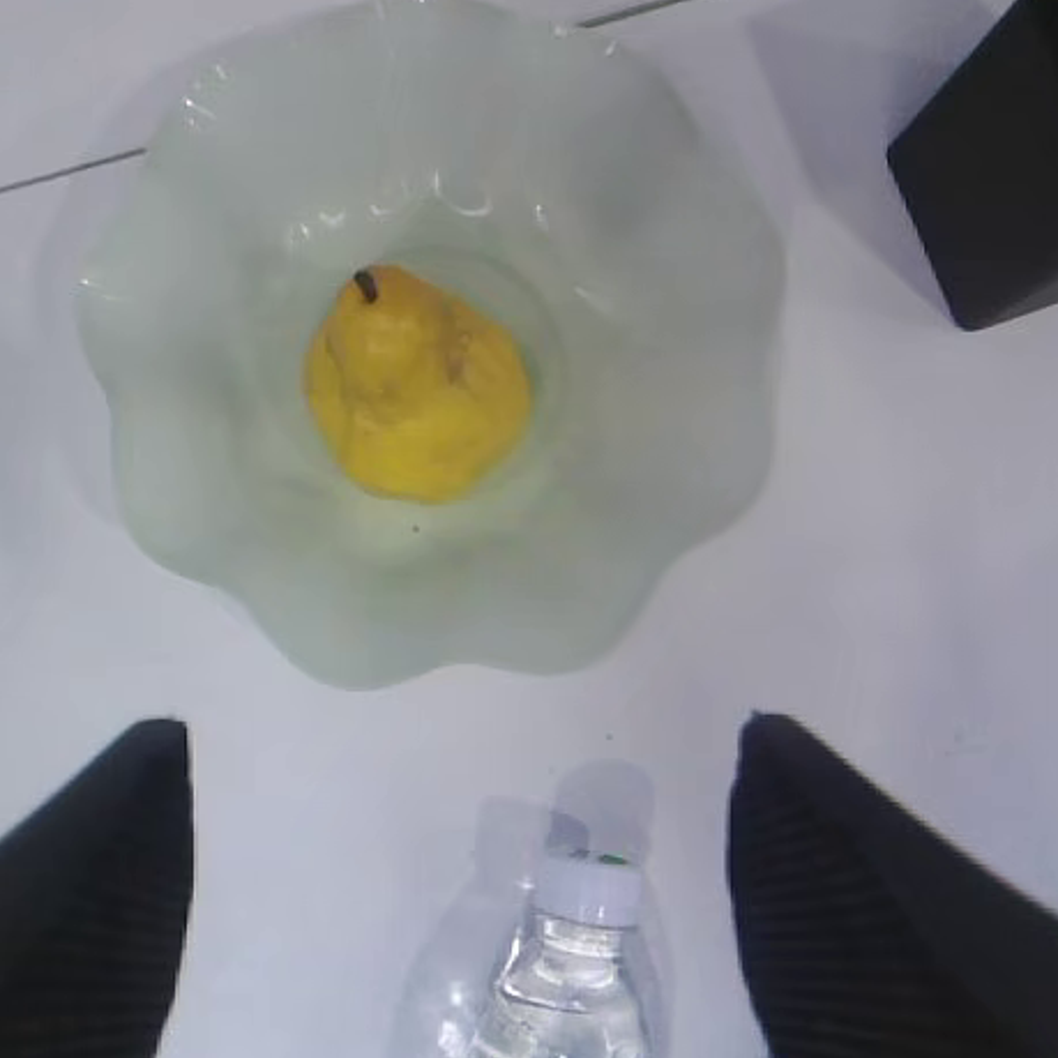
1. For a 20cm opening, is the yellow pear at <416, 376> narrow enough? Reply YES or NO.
YES
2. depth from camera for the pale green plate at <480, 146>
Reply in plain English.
It's about 38.9cm away.
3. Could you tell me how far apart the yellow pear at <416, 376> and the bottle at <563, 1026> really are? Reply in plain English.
Around 21.5cm, point to point.
